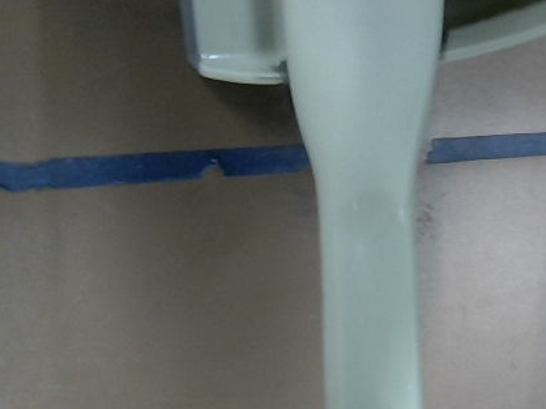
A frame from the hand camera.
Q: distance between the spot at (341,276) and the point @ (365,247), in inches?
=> approx 0.3 inches
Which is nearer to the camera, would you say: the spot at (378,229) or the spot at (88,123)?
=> Going with the spot at (378,229).
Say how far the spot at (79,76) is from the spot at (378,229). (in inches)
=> 4.4 inches or so.
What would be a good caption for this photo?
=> A smooth, pale green handle-like object seen up close over a brown surface.
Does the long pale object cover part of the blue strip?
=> Yes, it passes in front of the blue strip and hides part of it.
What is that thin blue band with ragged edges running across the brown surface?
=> It looks like a strip of blue tape.
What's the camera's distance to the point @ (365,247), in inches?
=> Depth: 5.4 inches.
